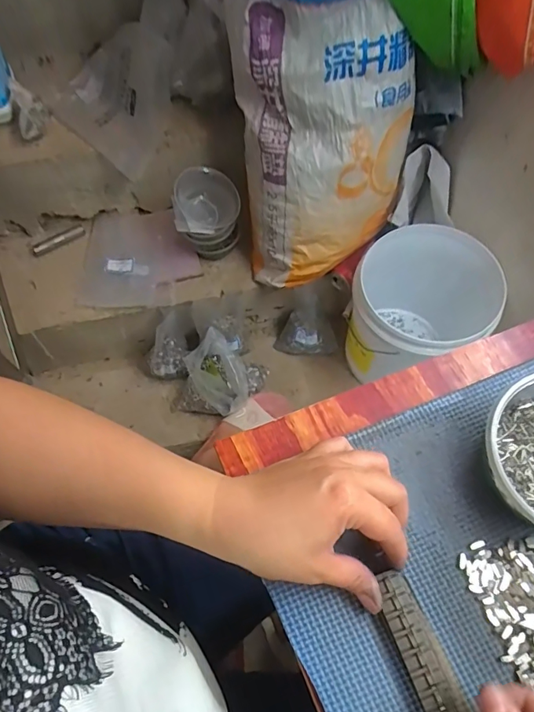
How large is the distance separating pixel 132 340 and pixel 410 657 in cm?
93.9

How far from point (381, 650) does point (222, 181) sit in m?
0.870

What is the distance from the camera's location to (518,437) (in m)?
0.315

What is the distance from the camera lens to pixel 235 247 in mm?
1038

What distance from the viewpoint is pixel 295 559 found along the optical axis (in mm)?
246

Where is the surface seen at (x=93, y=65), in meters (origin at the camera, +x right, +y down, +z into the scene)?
(-0.398, -0.649, 1.135)

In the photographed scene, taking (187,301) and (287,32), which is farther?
(187,301)

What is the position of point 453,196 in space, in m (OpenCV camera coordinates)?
(0.389, -0.325, 1.032)

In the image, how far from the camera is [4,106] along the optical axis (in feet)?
3.251

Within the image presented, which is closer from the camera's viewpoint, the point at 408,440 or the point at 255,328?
the point at 408,440

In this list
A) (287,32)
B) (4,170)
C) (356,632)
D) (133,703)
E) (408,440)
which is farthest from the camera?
(4,170)

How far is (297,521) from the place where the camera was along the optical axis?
0.246 m

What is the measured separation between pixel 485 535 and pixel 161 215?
1018mm

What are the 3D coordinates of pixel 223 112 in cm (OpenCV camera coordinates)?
(-9.1, -48.7, 101.3)

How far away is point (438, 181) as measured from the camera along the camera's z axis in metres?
0.999

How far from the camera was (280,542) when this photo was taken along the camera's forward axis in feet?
0.806

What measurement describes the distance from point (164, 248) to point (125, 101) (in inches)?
12.13

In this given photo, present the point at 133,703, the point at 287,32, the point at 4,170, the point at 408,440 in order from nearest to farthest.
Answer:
the point at 133,703, the point at 408,440, the point at 287,32, the point at 4,170

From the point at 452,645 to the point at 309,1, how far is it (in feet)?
2.641

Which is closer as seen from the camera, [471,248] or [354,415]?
[354,415]

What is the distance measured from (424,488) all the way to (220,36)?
878 millimetres

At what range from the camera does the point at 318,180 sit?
2.779 feet

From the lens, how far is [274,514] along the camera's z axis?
0.815 feet
